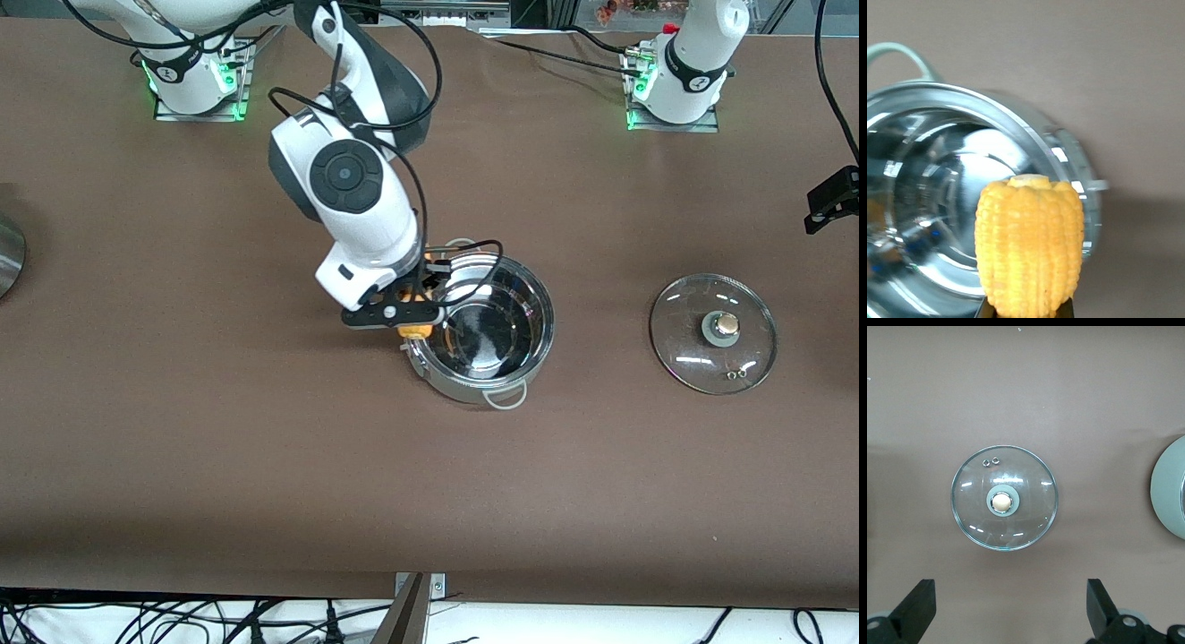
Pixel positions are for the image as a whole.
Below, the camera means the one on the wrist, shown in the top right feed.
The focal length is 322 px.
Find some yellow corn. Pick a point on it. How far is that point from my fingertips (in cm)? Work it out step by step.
Where the fingertips would meet: pixel (1029, 316), depth ≈ 16.4 cm
Yellow corn: pixel (1028, 249), depth ≈ 13.9 cm
Forward = object depth − fingertip depth = 13.9 − 16.4 = -2.5 cm
Right of the fingertips ≈ 0.1 cm
Down from the fingertips ≈ -3.8 cm
Total distance = √(forward² + right² + down²) = √((-2.5)² + 0.1² + (-3.8)²) = 4.5 cm
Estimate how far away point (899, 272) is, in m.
0.33
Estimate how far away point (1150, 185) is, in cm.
35.3
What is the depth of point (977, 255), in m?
0.15
